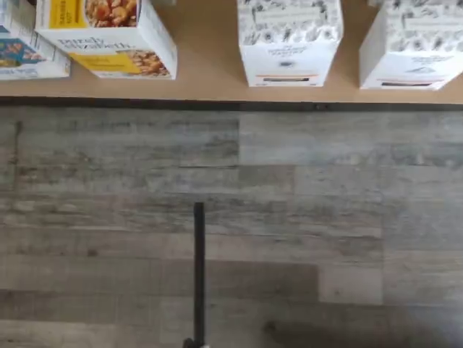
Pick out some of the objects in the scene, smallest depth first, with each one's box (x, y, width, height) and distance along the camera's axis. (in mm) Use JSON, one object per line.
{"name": "white patterned box", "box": [360, 0, 103, 90], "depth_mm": 517}
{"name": "white patterned box", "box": [238, 0, 106, 86], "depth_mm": 531}
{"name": "yellow and white box", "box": [35, 0, 142, 80], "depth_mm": 557}
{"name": "yellow and white box", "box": [0, 0, 70, 80], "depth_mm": 641}

